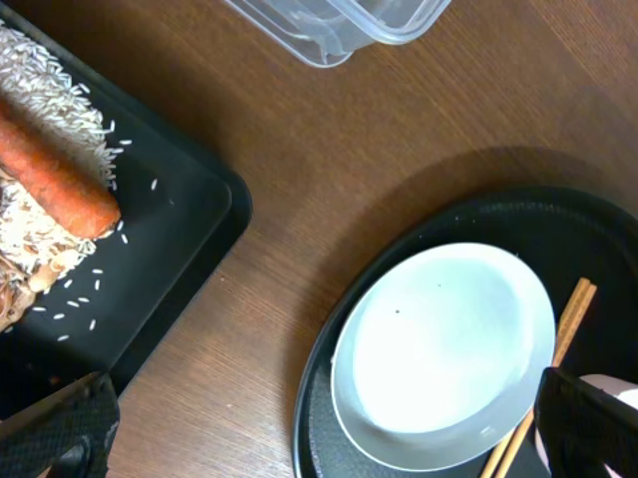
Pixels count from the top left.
The distance separating the white bowl near (x=445, y=348) from the fingertips is 270 millimetres.
Ignoring sideways offset, the carrot is ahead of the fingertips along the gripper's axis by 142 millimetres.
The lateral offset of the carrot from the gripper fingertips is 133 millimetres to the left.
